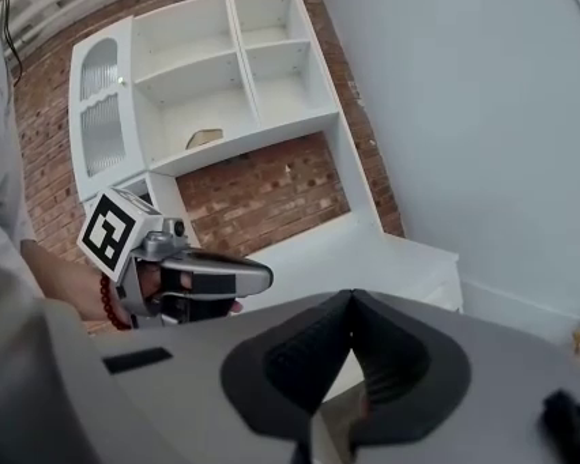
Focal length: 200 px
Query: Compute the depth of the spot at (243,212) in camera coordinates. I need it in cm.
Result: Approx. 101.1 cm.
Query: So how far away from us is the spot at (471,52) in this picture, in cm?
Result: Approx. 30.2 cm.
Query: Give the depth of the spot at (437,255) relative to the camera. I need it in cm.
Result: Approx. 45.7 cm.
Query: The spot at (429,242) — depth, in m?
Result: Approx. 0.942 m.
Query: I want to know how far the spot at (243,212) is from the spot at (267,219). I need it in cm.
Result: Approx. 12.0 cm.
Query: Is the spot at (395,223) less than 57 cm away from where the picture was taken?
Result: Nope.
